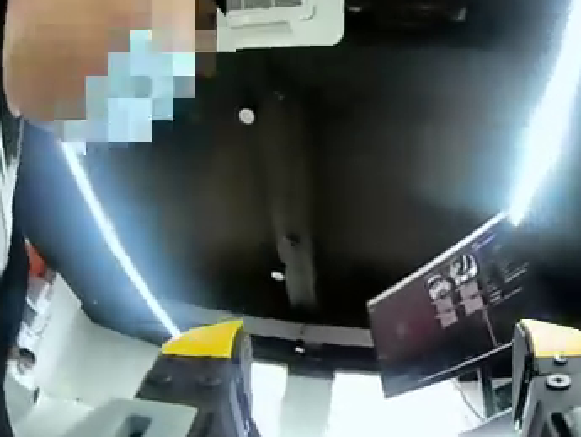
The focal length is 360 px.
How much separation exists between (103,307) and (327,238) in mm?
4111

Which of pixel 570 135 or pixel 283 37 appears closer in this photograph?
pixel 283 37

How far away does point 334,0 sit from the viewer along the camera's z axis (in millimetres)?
1321

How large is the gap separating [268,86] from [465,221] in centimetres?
165.9

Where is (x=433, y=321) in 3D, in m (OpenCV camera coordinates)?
(0.386, 0.303, 0.920)

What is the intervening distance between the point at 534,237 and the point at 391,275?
1.235m

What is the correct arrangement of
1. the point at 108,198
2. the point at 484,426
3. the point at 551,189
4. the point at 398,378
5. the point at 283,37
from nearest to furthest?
the point at 484,426
the point at 398,378
the point at 283,37
the point at 551,189
the point at 108,198

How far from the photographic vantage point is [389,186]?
7.503 ft

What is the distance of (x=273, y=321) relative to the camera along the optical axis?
3.824 m

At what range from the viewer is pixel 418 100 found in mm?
1828

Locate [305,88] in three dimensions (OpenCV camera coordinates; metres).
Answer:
(0.070, -0.742, 1.957)

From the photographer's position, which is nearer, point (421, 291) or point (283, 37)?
point (421, 291)

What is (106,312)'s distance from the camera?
4.985 meters

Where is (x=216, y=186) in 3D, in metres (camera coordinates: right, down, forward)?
(-0.566, -0.225, 2.651)

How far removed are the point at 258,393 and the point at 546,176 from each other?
4.231 meters

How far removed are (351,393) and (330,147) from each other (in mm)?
3484

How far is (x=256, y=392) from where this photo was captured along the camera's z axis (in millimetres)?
4415

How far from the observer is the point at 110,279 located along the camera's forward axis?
421.0 cm

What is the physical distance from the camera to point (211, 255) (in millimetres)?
3267

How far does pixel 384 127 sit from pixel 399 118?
0.353ft

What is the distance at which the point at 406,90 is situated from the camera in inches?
71.25

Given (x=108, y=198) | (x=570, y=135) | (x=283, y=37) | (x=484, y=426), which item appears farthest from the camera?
(x=108, y=198)
